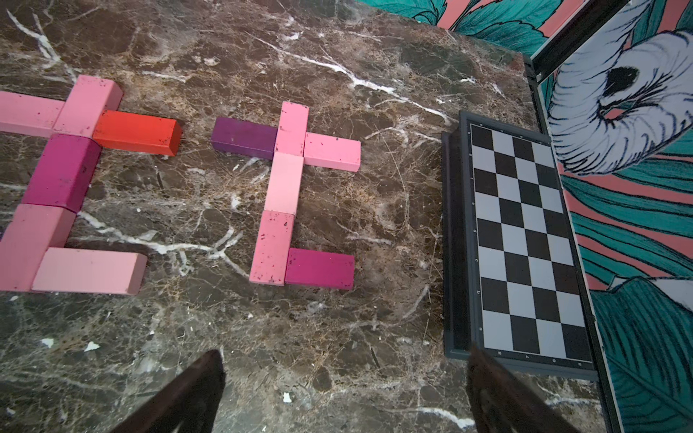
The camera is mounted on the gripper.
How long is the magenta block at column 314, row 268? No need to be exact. around 60 millimeters
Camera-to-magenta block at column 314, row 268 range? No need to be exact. around 217 millimeters
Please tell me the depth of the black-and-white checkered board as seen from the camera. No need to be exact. around 221 millimeters
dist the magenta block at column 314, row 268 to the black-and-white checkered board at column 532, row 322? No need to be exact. around 205 millimeters
